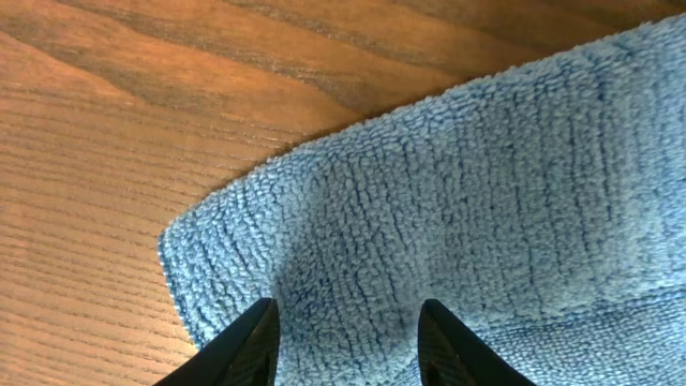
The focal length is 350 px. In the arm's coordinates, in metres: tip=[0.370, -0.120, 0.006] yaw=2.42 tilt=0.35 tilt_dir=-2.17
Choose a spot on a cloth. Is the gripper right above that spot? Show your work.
Cloth: pixel (491, 202)
Going straight down, the gripper lands at: (344, 303)
Offset right in the picture ≈ 0.041 m
Offset up in the picture ≈ 0.031 m
Picture right, in the arm's axes = (cos(yaw), sin(yaw)) = (cos(2.42), sin(2.42)) = (-0.751, 0.661)
Picture up, in the arm's axes = (-sin(yaw), cos(yaw)) = (-0.661, -0.751)
Move = offset right × picture right + offset up × picture up = 0.041 × (-0.751, 0.661) + 0.031 × (-0.661, -0.751) = (-0.051, 0.004) m
New position = tip + move = (0.370, -0.120) + (-0.051, 0.004) = (0.319, -0.116) m
Distance to move = √((-0.051)² + 0.004²) = 0.051 m
Lined up (within 0.02 m)? 0.051 ≥ 0.02, so no
